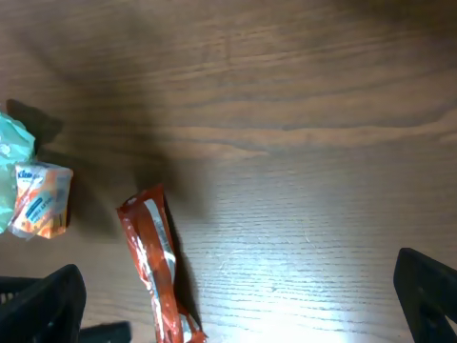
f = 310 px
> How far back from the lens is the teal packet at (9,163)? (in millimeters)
Around 312 millimeters
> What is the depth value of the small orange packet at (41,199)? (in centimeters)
Around 31 centimeters
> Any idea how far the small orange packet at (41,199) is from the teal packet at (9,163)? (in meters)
Around 0.05 meters
